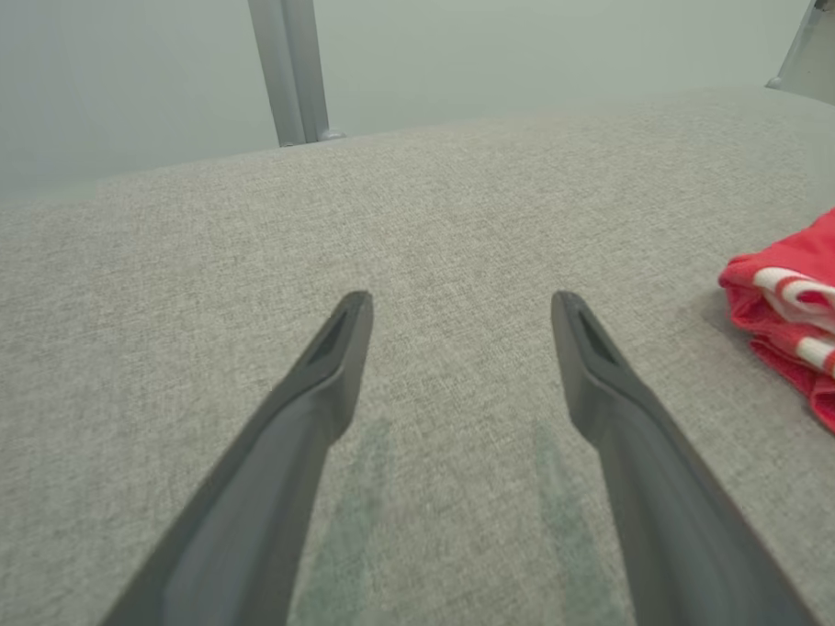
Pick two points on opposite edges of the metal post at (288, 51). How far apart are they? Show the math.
True span ≈ 6.6 cm
Opposite edges: (259, 57), (318, 46)
Span in pixels = √((318 - 259)² + (57 - 46)²) = 60 px
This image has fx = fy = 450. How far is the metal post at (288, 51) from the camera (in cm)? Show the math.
Distance from the camera = focal length · true span / span in pixels = 450 · 6.6 / 60 = 49.5 cm
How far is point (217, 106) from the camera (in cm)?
48.7
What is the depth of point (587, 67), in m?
0.69
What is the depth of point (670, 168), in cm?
25.9
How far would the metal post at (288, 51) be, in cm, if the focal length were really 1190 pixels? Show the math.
Distance from the camera = focal length · true span / span in pixels = 1190 · 6.6 / 60 = 130.9 cm
